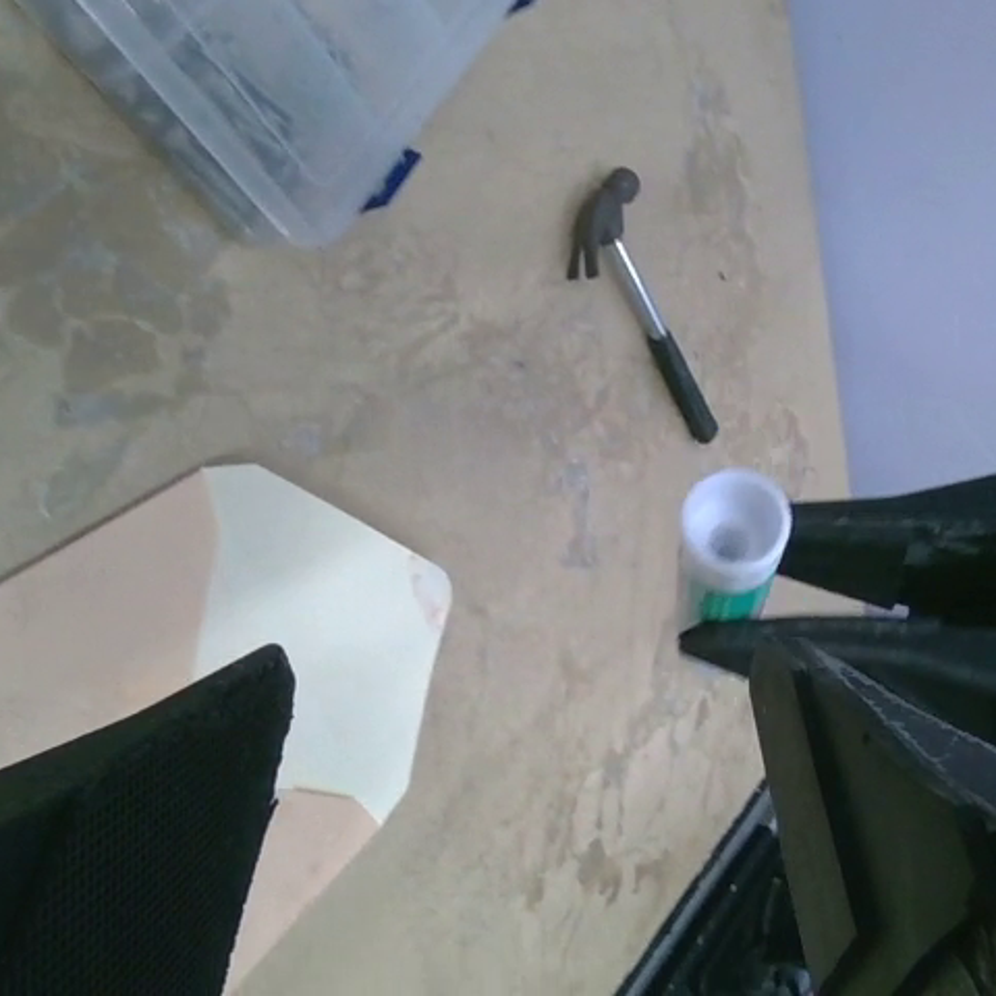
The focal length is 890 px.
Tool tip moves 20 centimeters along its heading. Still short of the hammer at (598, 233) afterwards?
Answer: Yes
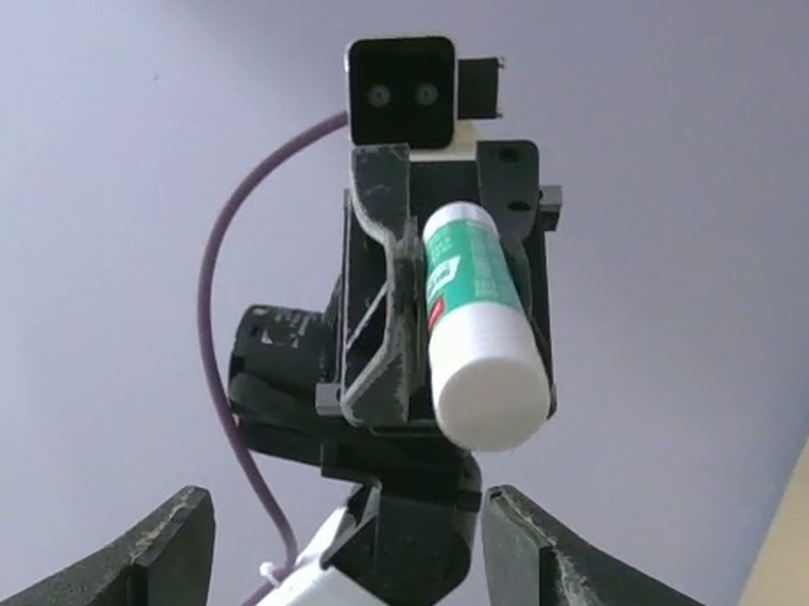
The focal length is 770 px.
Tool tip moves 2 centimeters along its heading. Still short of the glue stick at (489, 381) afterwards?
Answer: No
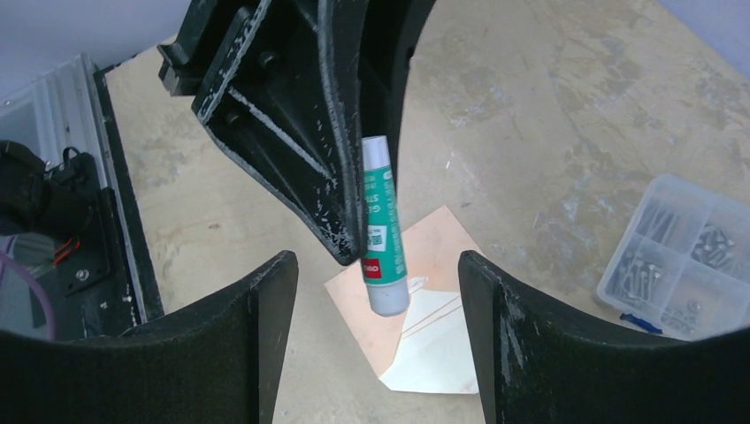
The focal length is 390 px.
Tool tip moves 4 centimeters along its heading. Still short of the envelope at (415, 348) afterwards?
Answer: Yes
